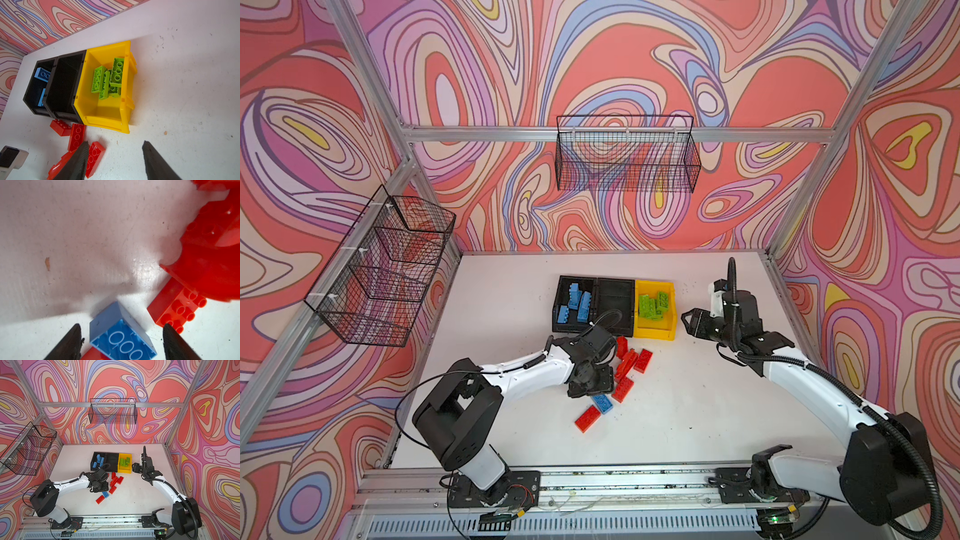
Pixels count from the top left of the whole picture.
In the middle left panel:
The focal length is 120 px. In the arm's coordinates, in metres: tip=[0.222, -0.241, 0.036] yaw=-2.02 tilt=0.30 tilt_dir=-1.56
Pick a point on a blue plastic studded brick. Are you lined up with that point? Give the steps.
Blue plastic studded brick: pixel (121, 342)
Going straight down, the gripper lands at: (121, 331)
Gap right in the image ≈ 0.000 m
Gap up in the image ≈ -0.010 m
Image right, in the arm's axes = (cos(yaw), sin(yaw)) = (cos(-2.02), sin(-2.02)) = (-0.434, -0.901)
Image up, in the arm's axes = (-sin(yaw), cos(yaw)) = (0.901, -0.434)
Move = gap right * image right + gap up * image up = 0.000 * (-0.434, -0.901) + (-0.010) * (0.901, -0.434) = (-0.009, 0.004) m
Target = tip + move = (0.222, -0.241) + (-0.009, 0.004) = (0.213, -0.237) m
Distance to move = sqrt((-0.009)^2 + 0.004^2) = 0.010 m
Lined up (within 0.02 m)? 0.010 < 0.02, so yes
